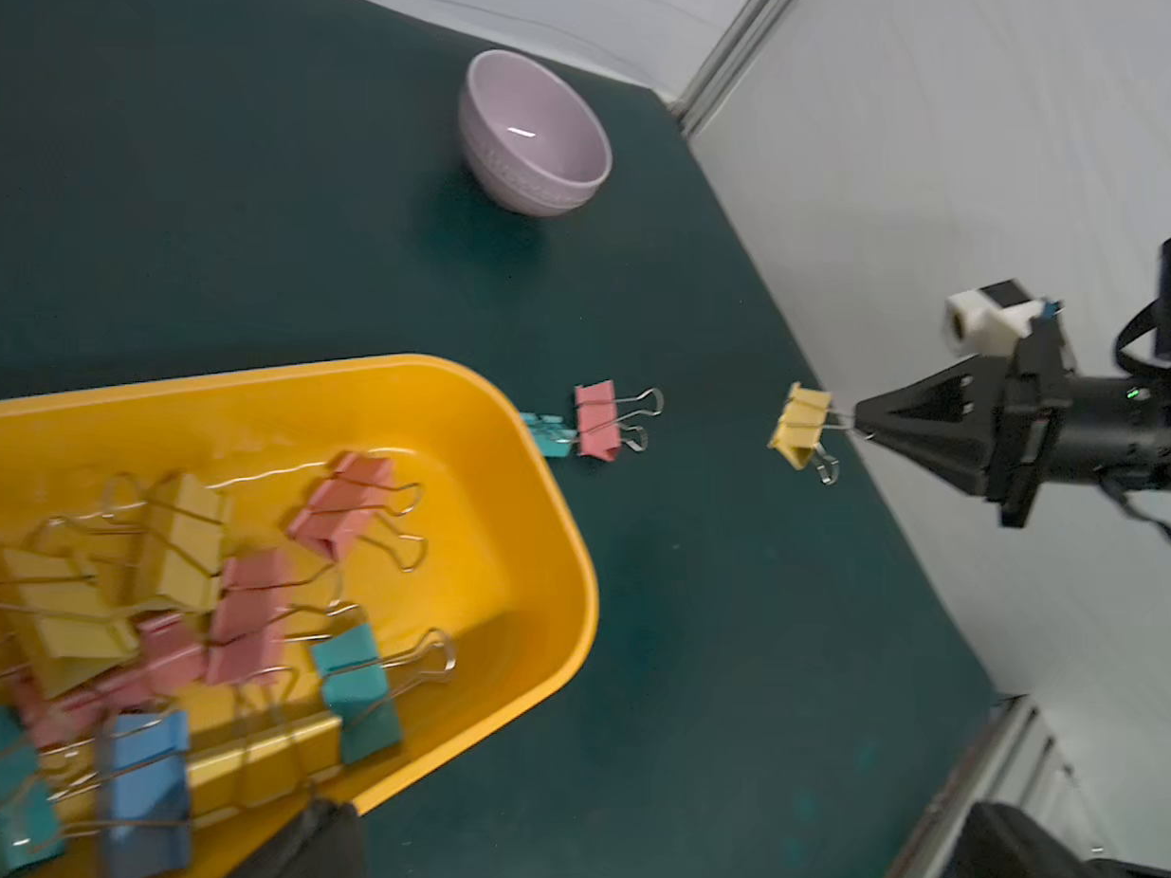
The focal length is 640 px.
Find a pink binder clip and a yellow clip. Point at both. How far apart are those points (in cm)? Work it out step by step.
Pink binder clip: pixel (605, 428), depth ≈ 43.5 cm
Yellow clip: pixel (74, 636), depth ≈ 21.7 cm
Gap across the image ≈ 18.1 cm
Depth gap = 43.5 - 21.7 = 21.8 cm
Distance = sqrt(gap across the image^2 + depth gap^2) = sqrt(18.1^2 + 21.8^2) = 28.3 cm
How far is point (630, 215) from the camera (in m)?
0.588
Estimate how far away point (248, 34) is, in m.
0.411
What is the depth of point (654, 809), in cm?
35.2
